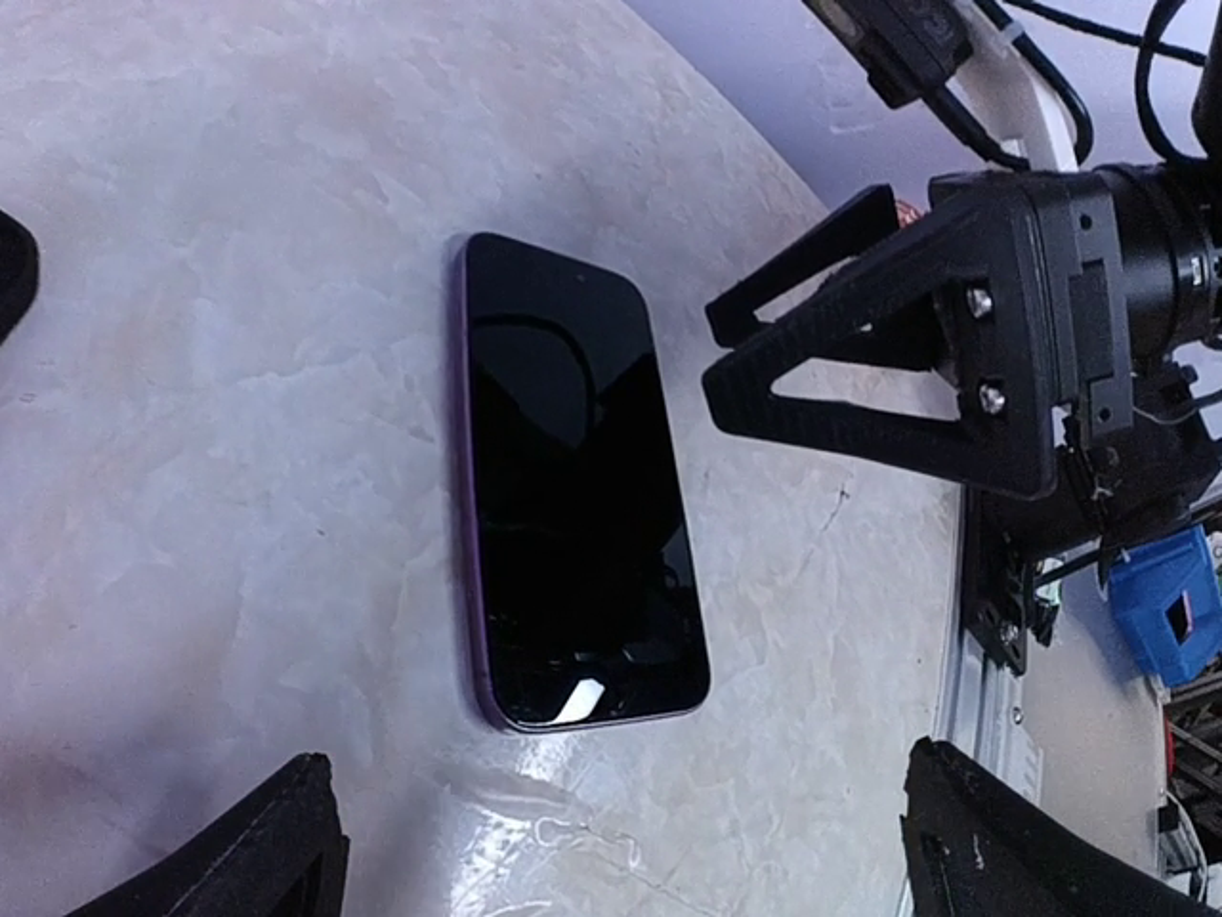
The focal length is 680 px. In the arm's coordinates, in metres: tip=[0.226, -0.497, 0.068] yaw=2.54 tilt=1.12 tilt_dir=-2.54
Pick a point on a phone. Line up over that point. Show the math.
Phone: pixel (583, 577)
Going straight down, the gripper lands at: (461, 801)
Gap right in the picture ≈ 0.028 m
Gap up in the picture ≈ 0.059 m
Picture right, in the arm's axes = (cos(yaw), sin(yaw)) = (cos(2.54), sin(2.54)) = (-0.824, 0.566)
Picture up, in the arm's axes = (-sin(yaw), cos(yaw)) = (-0.566, -0.824)
Move = gap right × picture right + gap up × picture up = 0.028 × (-0.824, 0.566) + 0.059 × (-0.566, -0.824) = (-0.056, -0.033) m
New position = tip + move = (0.226, -0.497) + (-0.056, -0.033) = (0.170, -0.530) m
Length of the move = √((-0.056)² + (-0.033)²) = 0.065 m
Lined up already (within 0.02 m)? 0.065 ≥ 0.02, so no
